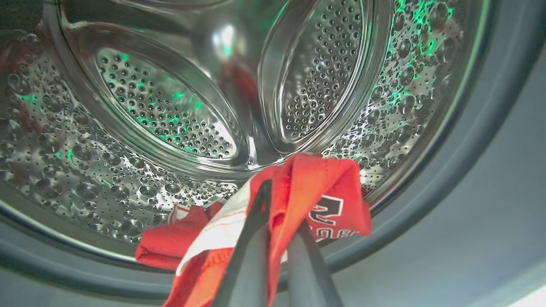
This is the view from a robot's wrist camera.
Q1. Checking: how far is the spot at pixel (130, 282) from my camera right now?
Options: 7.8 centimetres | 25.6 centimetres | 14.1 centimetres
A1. 14.1 centimetres

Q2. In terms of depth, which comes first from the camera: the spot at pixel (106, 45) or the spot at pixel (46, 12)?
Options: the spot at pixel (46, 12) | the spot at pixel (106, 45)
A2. the spot at pixel (46, 12)

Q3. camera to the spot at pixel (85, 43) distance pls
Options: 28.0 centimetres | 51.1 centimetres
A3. 28.0 centimetres

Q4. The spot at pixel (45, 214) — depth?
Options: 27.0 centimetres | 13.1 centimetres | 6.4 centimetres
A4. 13.1 centimetres

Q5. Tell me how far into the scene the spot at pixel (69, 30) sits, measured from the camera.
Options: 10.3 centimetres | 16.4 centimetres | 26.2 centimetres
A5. 26.2 centimetres

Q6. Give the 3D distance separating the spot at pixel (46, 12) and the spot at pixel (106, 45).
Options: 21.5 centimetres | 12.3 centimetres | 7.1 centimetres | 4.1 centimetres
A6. 7.1 centimetres

